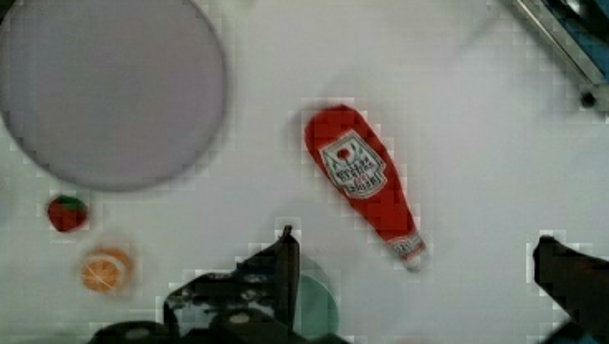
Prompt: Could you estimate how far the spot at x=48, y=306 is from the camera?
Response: 60.1 cm

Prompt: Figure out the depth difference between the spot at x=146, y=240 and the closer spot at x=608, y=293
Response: 46.6 cm

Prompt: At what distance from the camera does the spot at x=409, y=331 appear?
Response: 57.6 cm

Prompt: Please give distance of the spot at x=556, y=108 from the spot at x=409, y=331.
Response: 30.3 cm

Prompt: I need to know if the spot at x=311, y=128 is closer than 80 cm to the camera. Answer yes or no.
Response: yes

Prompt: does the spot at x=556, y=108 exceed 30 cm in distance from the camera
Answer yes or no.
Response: yes

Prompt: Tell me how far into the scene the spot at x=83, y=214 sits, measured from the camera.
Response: 58.6 cm

